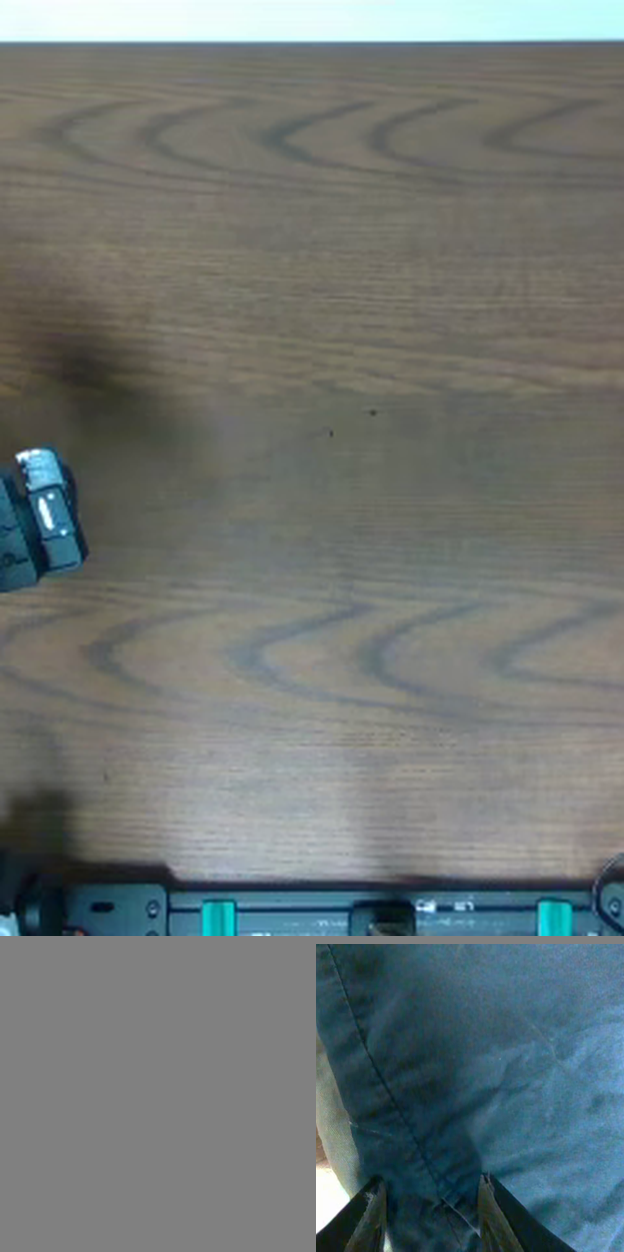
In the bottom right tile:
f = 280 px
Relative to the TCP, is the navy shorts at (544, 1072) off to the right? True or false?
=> True.
